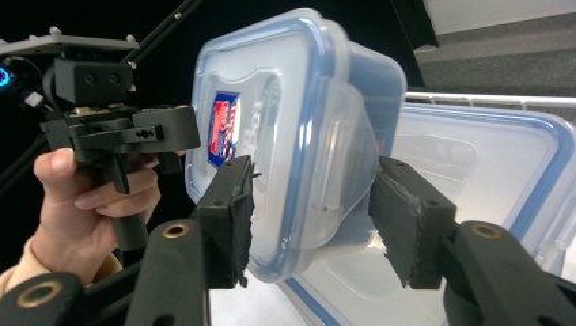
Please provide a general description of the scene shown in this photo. A gripper with dark jaws is holding a clear plastic box with a blue-edged lid above a larger clear container that also has a blue edge. On the left, a person's hand grasps another black handheld device. The background includes a dark area and a grey surface.
What is the distance between the point at x=15, y=295 and the container at x=285, y=107, measured point to point? Answer in centimeters. 8.1
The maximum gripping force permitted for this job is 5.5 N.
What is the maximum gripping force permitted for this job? The maximum gripping force permitted is 5.5 N.
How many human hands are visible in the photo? One hand.
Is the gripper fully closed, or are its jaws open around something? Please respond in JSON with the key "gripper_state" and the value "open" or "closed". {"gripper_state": "open"}
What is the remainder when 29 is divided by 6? The remainder is 5.
